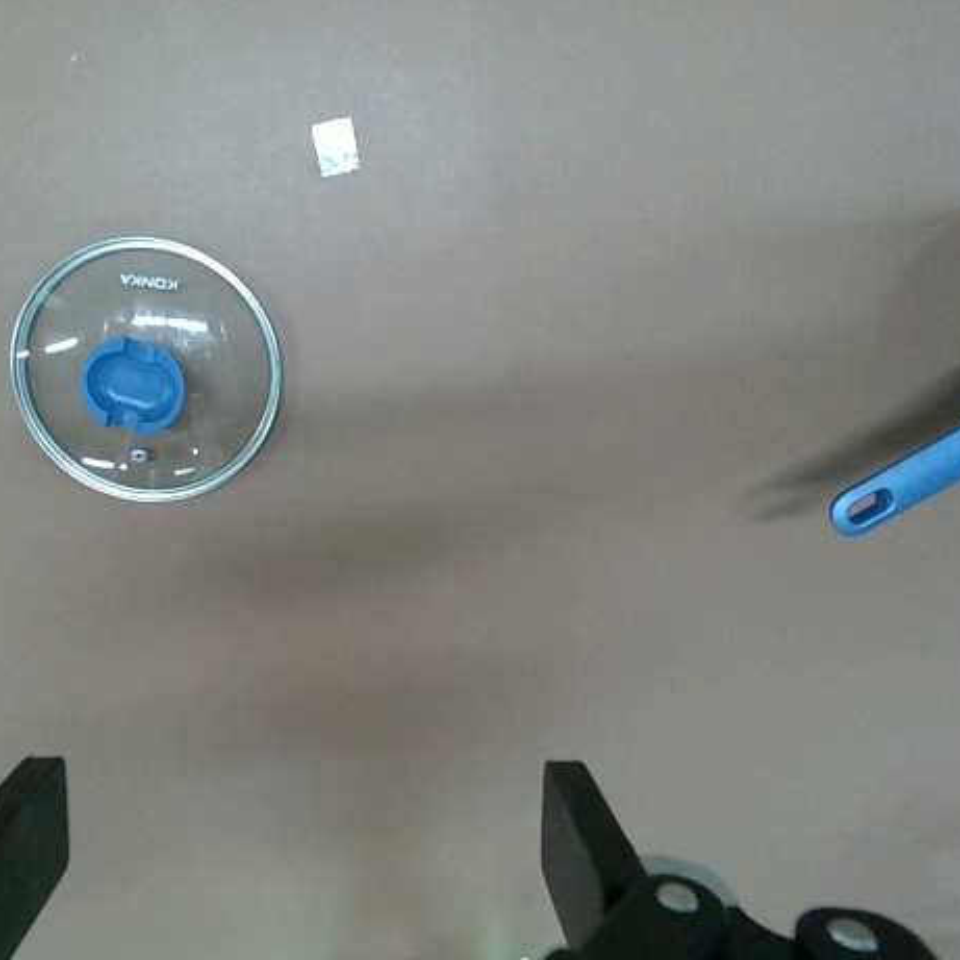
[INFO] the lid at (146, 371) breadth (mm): 171
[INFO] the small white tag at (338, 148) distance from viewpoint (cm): 49.7
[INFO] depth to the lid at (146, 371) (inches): 19.2
